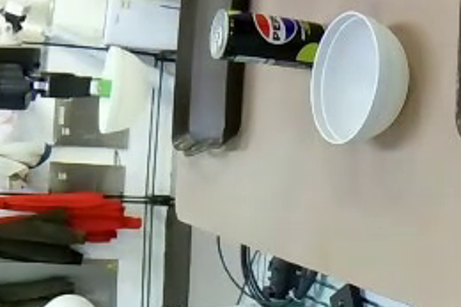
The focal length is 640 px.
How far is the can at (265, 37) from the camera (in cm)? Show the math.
Actual size ≈ 4.9 cm
Edge pixels: (262, 63), (268, 16)
Size in the image = √((268 − 262)² + (63 − 16)²) = 47 px
Depth = focal length × actual size / size in the image = 640 × 4.9 / 47 = 66.7 cm
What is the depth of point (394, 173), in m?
0.546
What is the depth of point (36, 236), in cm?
370.6
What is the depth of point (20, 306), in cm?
388.9
